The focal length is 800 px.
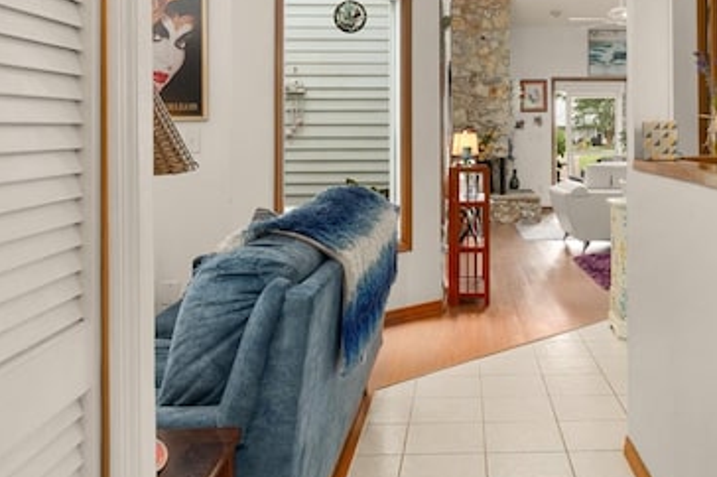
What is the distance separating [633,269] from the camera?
10.3 ft

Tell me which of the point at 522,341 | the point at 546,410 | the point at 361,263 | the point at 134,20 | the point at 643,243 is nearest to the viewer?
the point at 134,20

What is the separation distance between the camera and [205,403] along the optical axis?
6.46ft

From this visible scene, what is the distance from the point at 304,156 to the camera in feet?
17.0

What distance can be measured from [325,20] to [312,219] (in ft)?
9.68

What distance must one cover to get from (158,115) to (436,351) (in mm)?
3397

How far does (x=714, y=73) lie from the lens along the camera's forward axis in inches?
245

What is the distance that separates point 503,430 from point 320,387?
1599mm

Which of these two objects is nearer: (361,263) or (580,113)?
(361,263)

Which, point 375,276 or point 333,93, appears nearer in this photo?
point 375,276

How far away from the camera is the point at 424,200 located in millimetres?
5375

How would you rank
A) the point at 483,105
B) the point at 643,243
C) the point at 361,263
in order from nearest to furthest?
1. the point at 361,263
2. the point at 643,243
3. the point at 483,105

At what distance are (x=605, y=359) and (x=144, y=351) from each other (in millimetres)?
3951

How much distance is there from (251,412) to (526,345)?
325 centimetres

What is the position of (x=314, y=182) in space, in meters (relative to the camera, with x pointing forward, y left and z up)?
(5.24, 0.29, 0.37)

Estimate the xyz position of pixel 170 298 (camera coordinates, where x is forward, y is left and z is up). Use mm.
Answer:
(4312, 1009, -319)

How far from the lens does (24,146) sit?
827 millimetres

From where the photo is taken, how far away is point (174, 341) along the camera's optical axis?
2023mm

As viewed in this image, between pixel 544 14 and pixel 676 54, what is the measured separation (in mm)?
6248

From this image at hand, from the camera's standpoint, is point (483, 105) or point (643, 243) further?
point (483, 105)

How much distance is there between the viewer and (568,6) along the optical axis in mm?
11817

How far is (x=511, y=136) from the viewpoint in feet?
41.9

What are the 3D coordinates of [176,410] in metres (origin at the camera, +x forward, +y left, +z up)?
(1.91, 0.43, -0.40)
